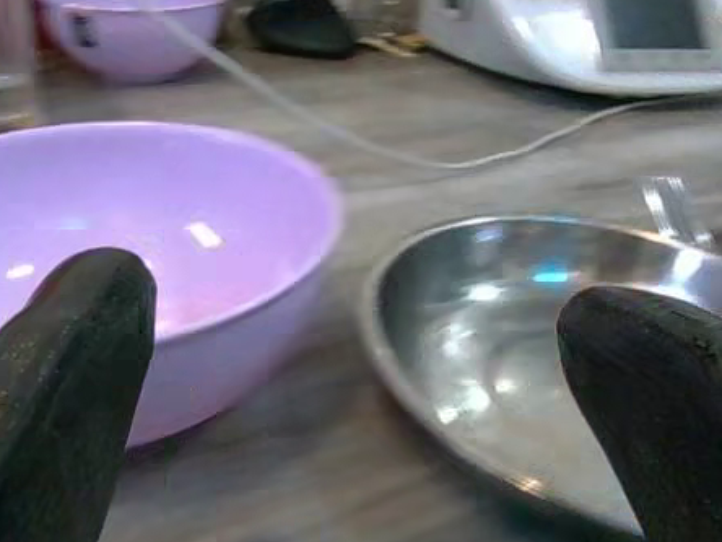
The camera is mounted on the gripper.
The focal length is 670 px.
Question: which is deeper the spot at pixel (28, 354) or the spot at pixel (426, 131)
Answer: The farther one is the spot at pixel (426, 131).

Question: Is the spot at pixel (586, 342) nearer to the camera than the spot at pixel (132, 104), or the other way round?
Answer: Should be the spot at pixel (586, 342).

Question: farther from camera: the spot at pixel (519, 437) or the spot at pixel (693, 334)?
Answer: The spot at pixel (519, 437) is farther.

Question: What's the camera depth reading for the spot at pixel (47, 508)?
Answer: Estimated at 2.5 inches.

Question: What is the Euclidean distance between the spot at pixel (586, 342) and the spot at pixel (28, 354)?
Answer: Roughly 3.0 inches in a straight line.

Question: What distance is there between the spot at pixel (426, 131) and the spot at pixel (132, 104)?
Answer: Estimated: 8.8 inches.

